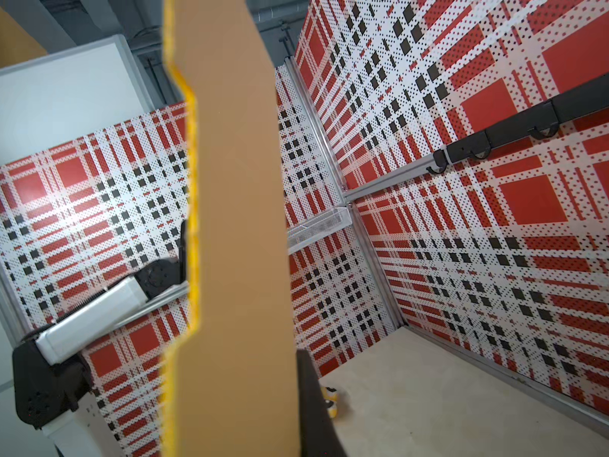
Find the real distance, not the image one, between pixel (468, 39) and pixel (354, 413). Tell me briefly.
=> Best guess: 72.8 cm.
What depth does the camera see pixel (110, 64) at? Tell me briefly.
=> It's about 78.1 cm away.
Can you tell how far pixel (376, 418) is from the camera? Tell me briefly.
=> Somewhere near 59.8 cm.
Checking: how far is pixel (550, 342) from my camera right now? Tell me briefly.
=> About 50.3 cm.
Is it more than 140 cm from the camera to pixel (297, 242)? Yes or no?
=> No.
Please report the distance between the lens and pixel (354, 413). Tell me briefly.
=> Approximately 63.2 cm.
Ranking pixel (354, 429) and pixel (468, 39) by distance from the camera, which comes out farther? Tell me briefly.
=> Pixel (354, 429) is further away.
